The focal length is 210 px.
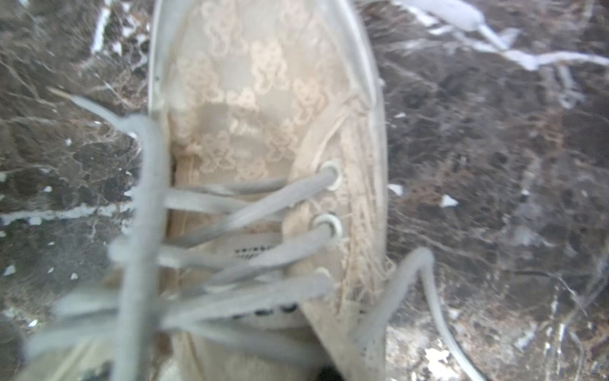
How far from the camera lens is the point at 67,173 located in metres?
0.133

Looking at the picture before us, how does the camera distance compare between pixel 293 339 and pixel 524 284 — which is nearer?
pixel 293 339

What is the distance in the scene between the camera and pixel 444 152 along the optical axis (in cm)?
11.5

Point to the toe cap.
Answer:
(257, 75)

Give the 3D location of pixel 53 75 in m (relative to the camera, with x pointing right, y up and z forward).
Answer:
(-0.153, 0.069, 0.132)

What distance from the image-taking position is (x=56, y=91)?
132mm

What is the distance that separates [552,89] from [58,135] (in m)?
0.282

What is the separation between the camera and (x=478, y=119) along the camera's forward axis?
0.371 feet

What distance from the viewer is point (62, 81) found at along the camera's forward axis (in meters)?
0.131

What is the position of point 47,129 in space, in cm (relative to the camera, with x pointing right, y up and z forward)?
(-15.9, 3.9, 13.3)

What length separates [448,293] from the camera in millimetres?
116

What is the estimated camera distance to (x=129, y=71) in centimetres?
12.8

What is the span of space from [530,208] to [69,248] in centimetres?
26.9

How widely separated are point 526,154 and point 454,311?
86 mm

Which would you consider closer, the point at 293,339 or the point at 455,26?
the point at 293,339

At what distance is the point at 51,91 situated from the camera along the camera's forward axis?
0.434 feet

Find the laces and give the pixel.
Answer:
[263,211]

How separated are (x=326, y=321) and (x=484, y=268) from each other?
0.106 metres
